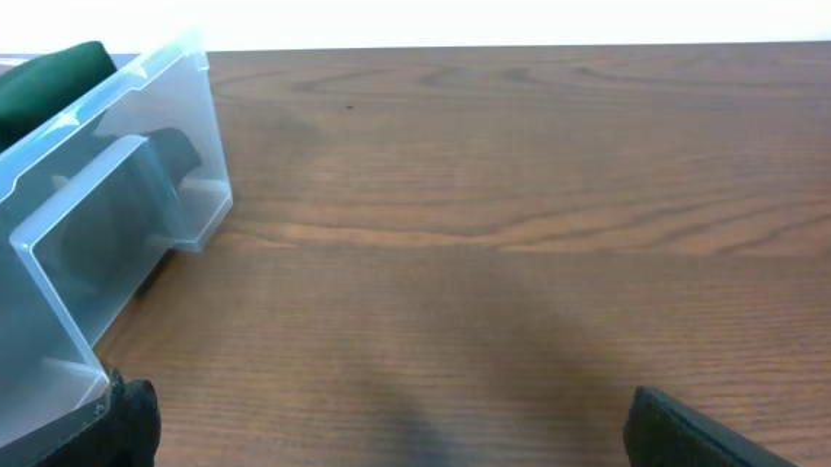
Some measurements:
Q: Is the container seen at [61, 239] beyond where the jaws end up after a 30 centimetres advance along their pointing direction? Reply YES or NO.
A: NO
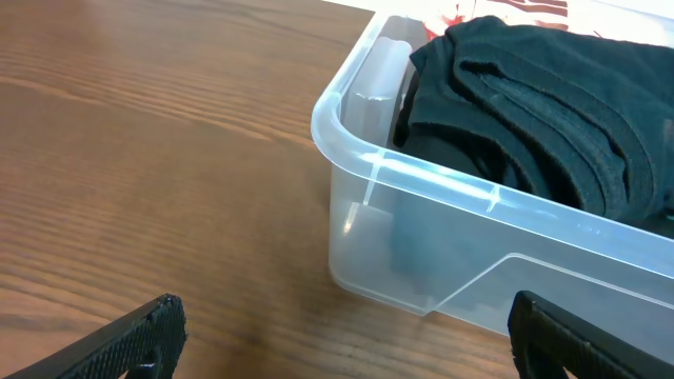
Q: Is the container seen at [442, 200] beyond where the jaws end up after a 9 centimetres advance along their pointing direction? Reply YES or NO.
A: NO
